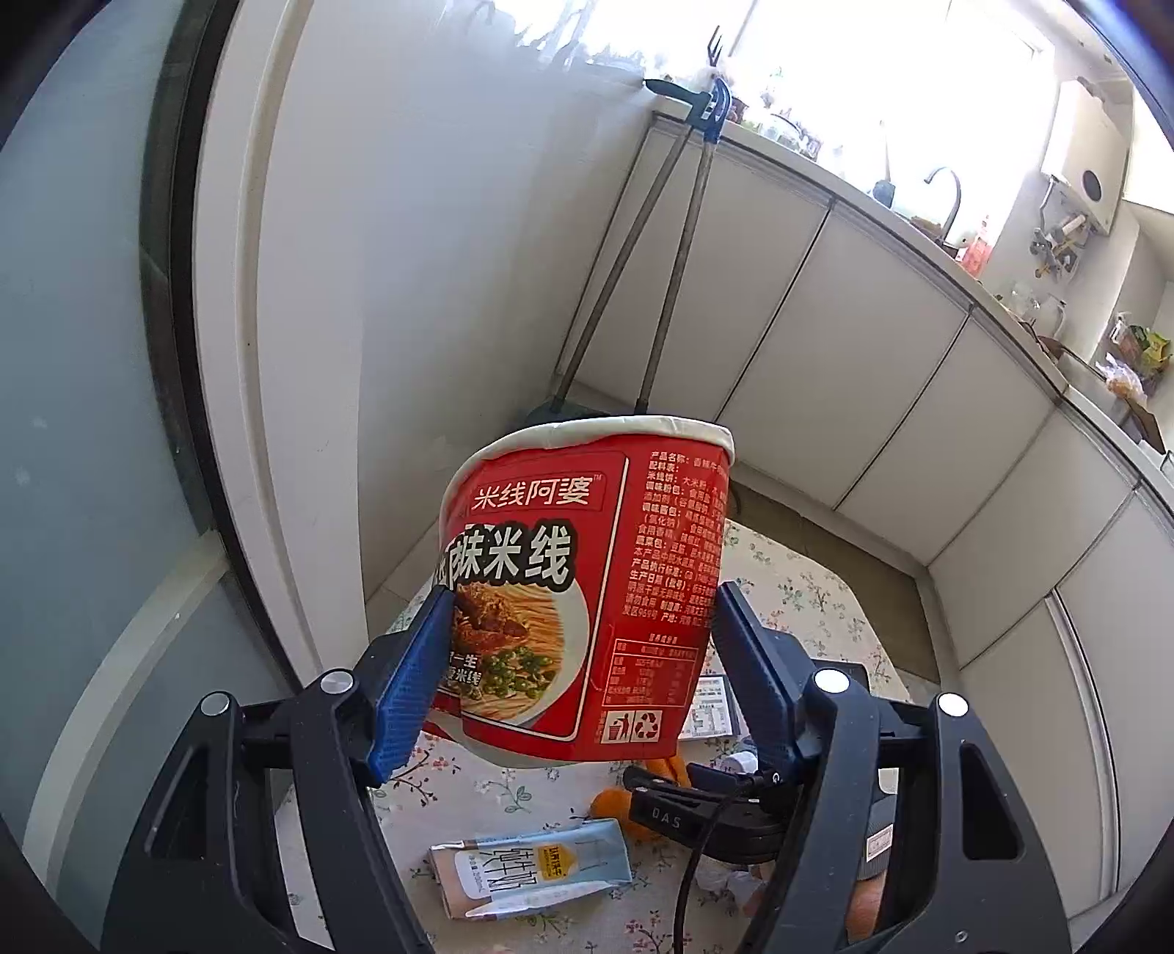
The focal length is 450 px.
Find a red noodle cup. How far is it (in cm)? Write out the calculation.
Pixel: (580, 534)
Endpoints: (448, 585), (713, 596)
Size in pixels = sqrt((713 - 448)**2 + (596 - 585)**2) = 265 px
Actual size ~ 6.8 cm
Depth = focal length * actual size / size in pixels = 450 * 6.8 / 265 = 11.5 cm
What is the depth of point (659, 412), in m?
1.070
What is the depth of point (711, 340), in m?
0.933
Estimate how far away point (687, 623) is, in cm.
10.3
